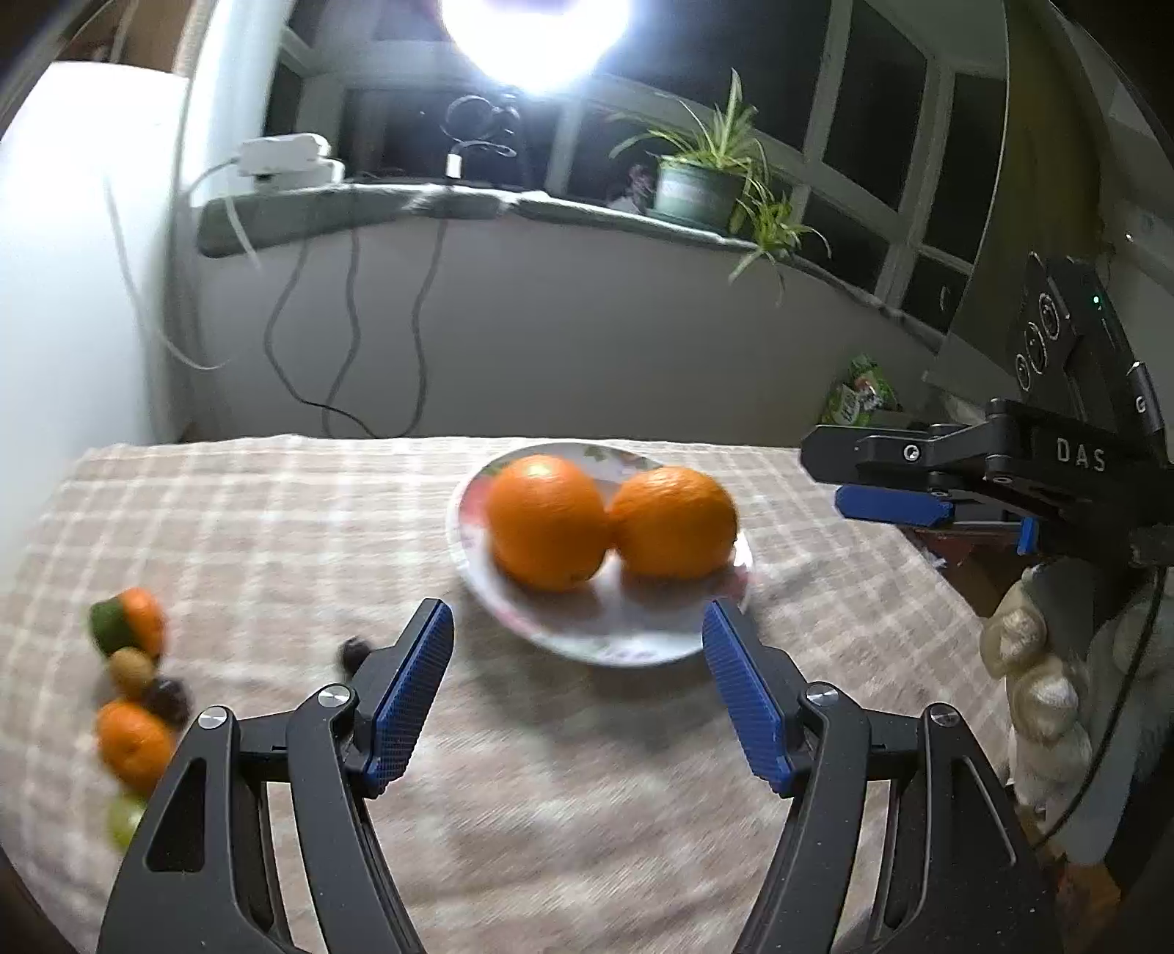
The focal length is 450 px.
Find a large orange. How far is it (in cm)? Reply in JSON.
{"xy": [544, 508], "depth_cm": 21.5}
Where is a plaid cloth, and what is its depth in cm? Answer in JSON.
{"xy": [569, 806], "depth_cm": 15.5}
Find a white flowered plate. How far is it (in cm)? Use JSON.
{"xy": [621, 621], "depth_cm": 23.9}
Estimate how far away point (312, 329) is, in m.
0.483
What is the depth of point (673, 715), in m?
0.201
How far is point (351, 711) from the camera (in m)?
0.071
